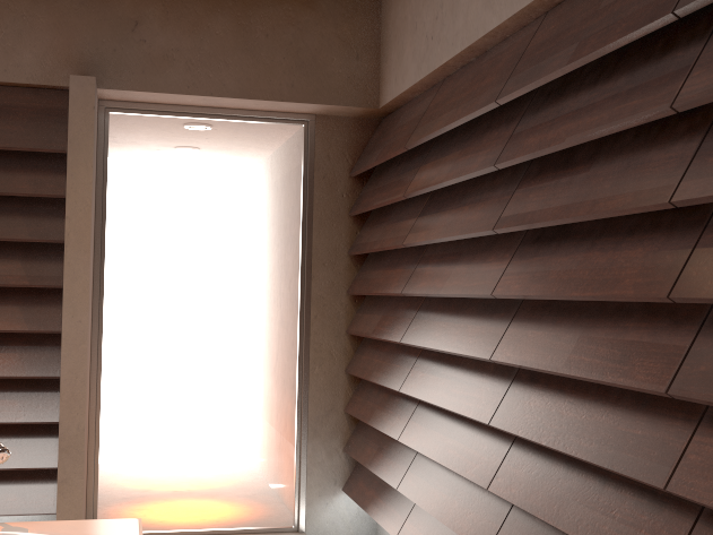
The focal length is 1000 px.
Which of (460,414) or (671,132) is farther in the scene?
(460,414)

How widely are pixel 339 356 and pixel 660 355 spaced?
287 cm

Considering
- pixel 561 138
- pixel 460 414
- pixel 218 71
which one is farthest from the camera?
pixel 218 71

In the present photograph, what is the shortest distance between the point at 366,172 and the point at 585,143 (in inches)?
91.7

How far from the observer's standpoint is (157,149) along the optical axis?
4.69m

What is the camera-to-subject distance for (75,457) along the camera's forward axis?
407 centimetres

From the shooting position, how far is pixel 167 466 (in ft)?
15.3

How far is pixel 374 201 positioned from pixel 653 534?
2515 millimetres

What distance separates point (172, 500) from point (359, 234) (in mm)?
1522

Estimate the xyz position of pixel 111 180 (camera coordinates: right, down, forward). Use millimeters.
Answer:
(-1126, -400, 4638)

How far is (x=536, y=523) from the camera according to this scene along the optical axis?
9.02 feet

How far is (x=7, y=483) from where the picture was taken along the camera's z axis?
13.9 feet

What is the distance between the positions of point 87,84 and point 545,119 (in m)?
2.14

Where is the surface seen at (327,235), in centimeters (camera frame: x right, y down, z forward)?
(-14, -15, 483)

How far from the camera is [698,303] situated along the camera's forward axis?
2.05 m

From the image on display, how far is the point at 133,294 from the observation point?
4652 mm

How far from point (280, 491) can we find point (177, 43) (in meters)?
2.12

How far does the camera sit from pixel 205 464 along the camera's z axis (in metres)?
4.71

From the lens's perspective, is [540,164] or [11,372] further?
[11,372]

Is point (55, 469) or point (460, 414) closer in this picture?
point (460, 414)

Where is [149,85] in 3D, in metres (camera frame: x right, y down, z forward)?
(-0.90, -0.79, 4.40)

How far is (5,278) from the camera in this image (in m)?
4.19

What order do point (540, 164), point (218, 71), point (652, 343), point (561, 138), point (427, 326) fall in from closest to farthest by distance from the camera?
point (652, 343) → point (561, 138) → point (540, 164) → point (427, 326) → point (218, 71)
